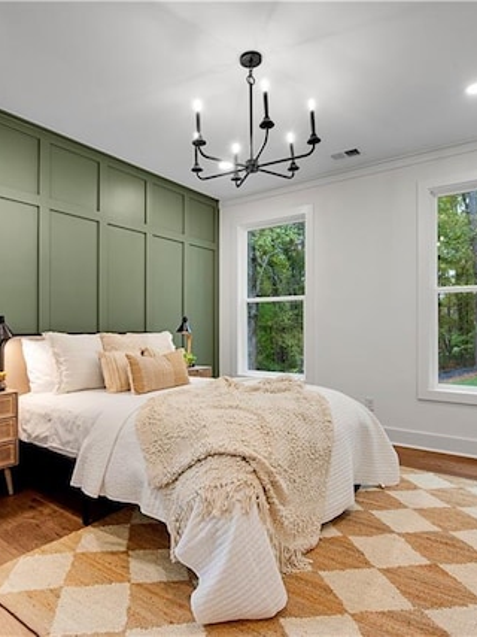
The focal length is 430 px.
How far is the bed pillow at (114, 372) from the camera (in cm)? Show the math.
Opposite edges: (114, 351), (114, 392)
True size ≈ 30.1 cm
Apparent size = 392 − 351 = 41 px
Distance = focal length × true size ÷ apparent size = 430 × 30.1 ÷ 41 = 315.7 cm
